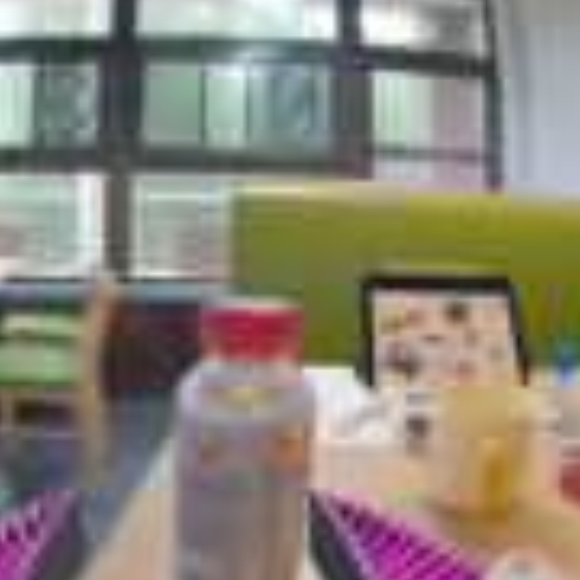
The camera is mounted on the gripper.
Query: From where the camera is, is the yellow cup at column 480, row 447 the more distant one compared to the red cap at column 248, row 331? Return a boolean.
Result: true
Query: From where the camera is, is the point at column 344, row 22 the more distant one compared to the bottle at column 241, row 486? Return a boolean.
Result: true
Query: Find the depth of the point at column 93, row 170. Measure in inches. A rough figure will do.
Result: I'd say 116 inches.
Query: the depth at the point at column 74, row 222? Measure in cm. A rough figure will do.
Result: The point at column 74, row 222 sits about 297 centimetres away.
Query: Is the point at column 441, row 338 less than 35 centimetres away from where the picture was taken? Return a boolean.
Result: false
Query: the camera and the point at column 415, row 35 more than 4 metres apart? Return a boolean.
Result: false
